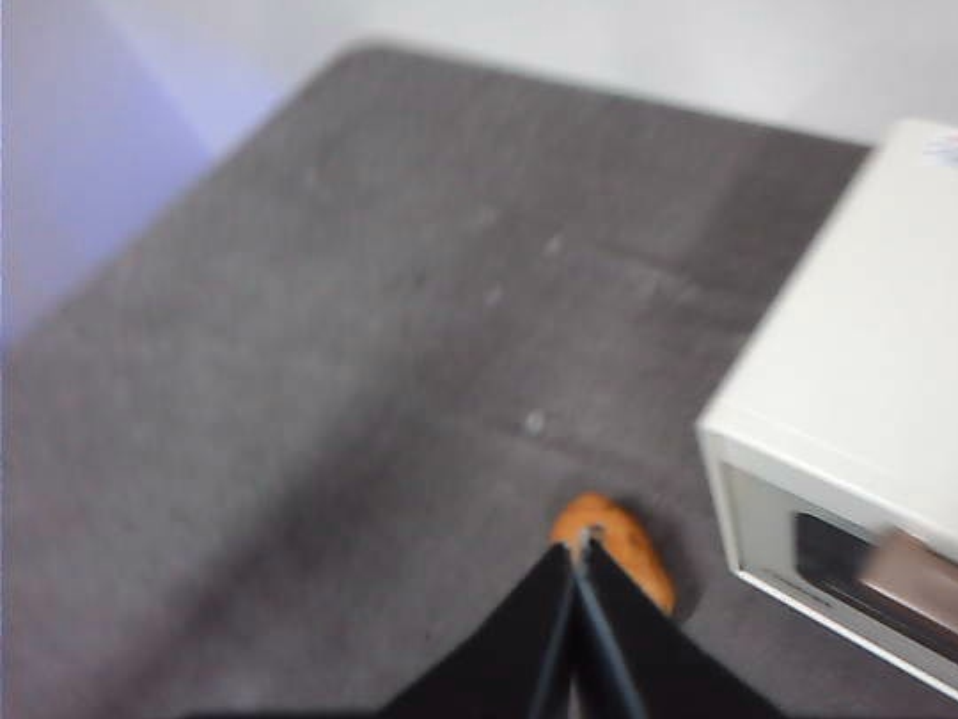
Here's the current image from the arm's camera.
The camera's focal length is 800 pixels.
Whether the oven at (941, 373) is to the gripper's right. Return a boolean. True
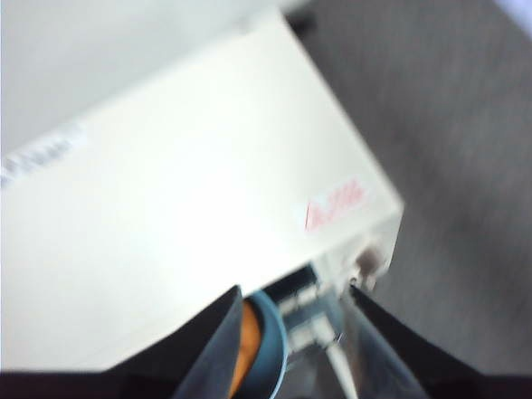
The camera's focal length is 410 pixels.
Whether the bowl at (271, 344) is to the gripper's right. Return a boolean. False
